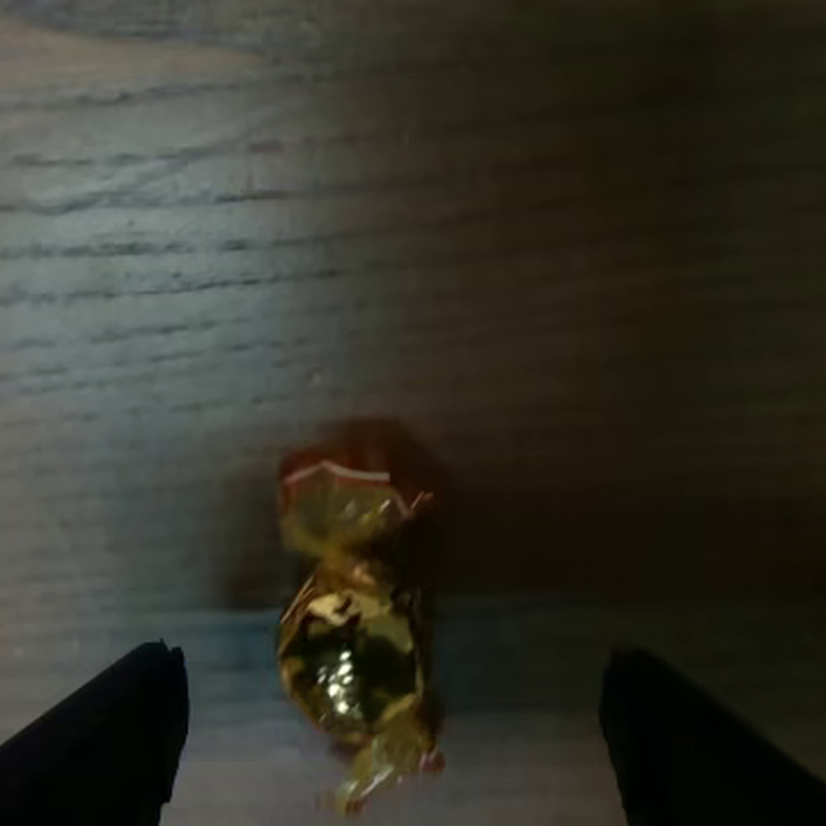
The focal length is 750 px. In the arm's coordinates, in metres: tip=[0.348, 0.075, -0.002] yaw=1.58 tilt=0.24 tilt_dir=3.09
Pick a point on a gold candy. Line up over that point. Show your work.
Gold candy: pixel (352, 655)
Where the gripper would land: (406, 650)
Offset right in the image ~ -0.007 m
Offset up in the image ~ 0.001 m
Image right, in the arm's axes = (cos(yaw), sin(yaw)) = (cos(1.58), sin(1.58)) = (-0.009, 1.000)
Image up, in the arm's axes = (-sin(yaw), cos(yaw)) = (-1.000, -0.009)
Move = offset right * image right + offset up * image up = -0.007 * (-0.009, 1.000) + 0.001 * (-1.000, -0.009) = (-0.001, -0.007) m
New position = tip + move = (0.348, 0.075) + (-0.001, -0.007) = (0.347, 0.068) m
Length of the move = sqrt((-0.001)**2 + (-0.007)**2) = 0.007 m
Lined up to begin with (within 0.02 m)? 0.007 < 0.02, so yes
